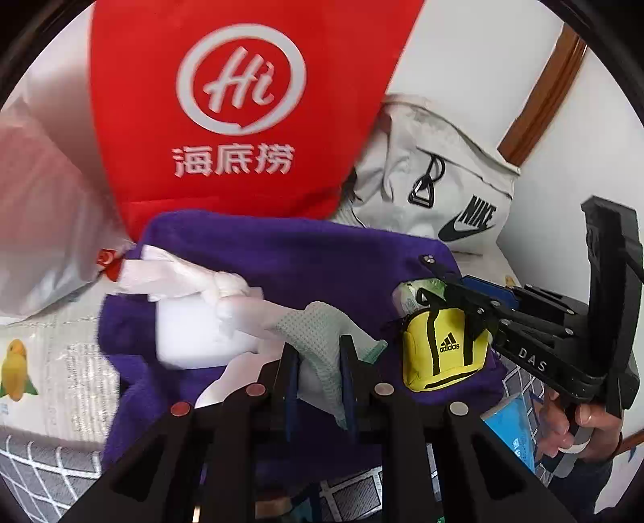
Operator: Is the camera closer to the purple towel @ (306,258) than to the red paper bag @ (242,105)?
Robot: No
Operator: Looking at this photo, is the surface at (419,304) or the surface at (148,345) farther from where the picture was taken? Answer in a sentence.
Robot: Of the surface at (419,304) and the surface at (148,345), the more remote from the camera is the surface at (419,304).
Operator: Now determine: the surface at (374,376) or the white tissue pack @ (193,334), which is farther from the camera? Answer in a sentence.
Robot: Between the surface at (374,376) and the white tissue pack @ (193,334), the object deeper in the scene is the white tissue pack @ (193,334).
